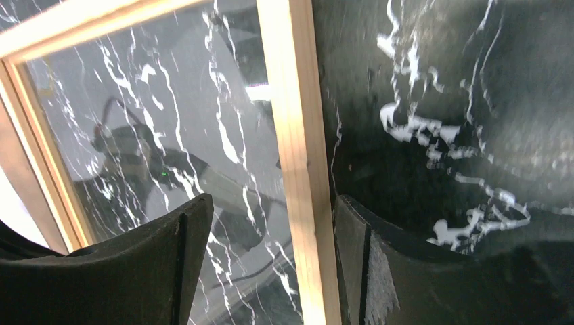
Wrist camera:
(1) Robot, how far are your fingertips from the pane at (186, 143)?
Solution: Roughly 0.086 m.
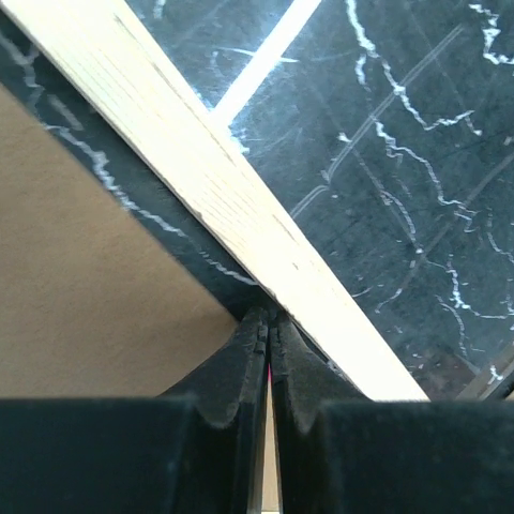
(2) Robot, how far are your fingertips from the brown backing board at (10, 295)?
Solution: Roughly 0.073 m.
